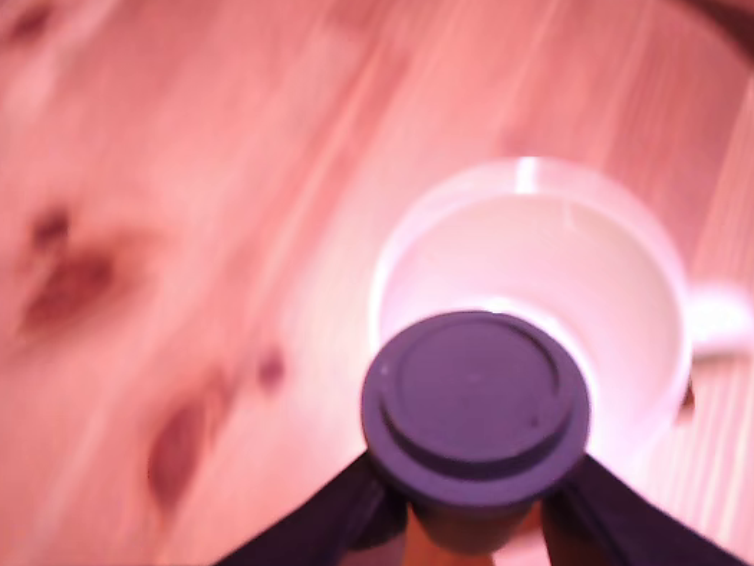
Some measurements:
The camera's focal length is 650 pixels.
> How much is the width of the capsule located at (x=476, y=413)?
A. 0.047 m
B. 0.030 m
B.
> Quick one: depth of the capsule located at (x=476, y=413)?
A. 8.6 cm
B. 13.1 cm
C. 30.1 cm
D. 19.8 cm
A.
